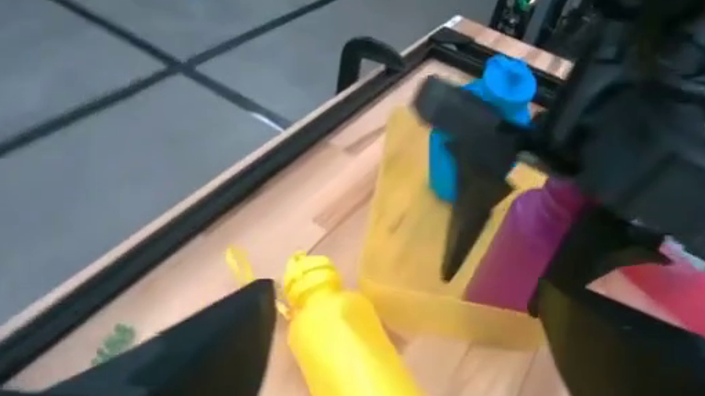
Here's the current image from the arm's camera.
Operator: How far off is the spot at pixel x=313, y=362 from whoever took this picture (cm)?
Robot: About 30.5 centimetres from the camera.
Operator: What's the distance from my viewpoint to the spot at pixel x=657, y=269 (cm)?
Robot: I'd say 43.0 centimetres.
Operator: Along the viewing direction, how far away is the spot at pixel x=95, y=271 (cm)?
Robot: About 38.7 centimetres from the camera.
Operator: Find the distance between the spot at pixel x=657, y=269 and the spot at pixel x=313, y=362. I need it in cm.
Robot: I get 36.0 centimetres.
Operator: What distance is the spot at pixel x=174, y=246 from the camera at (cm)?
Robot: Maybe 42.5 centimetres.
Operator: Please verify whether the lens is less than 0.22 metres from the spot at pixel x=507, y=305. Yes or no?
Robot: no
